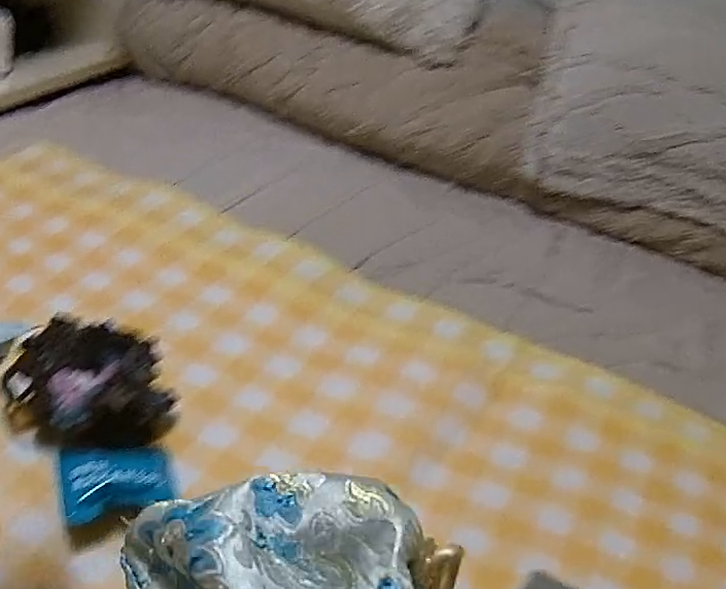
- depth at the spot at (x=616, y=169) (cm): 76.1
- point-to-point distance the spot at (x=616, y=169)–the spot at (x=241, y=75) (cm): 43.1
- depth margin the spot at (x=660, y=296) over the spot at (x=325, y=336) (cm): 15.4
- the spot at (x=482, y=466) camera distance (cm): 43.7
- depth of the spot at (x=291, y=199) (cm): 70.6
